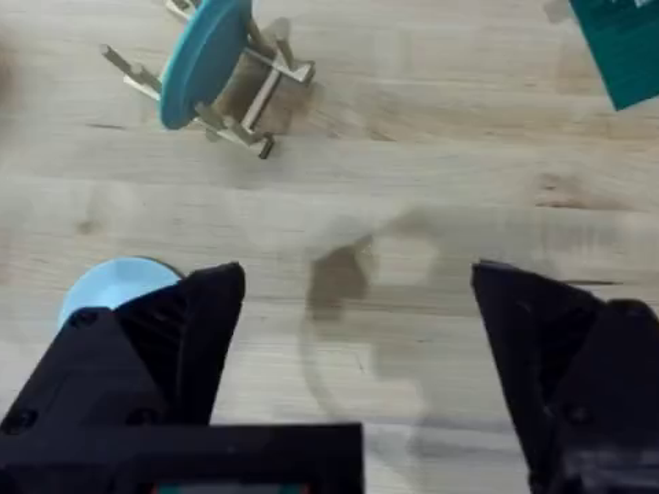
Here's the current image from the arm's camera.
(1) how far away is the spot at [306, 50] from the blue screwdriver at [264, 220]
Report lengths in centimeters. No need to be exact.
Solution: Blue screwdriver not visible
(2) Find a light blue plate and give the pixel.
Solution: [116, 286]
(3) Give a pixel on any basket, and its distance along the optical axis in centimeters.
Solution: No basket visible
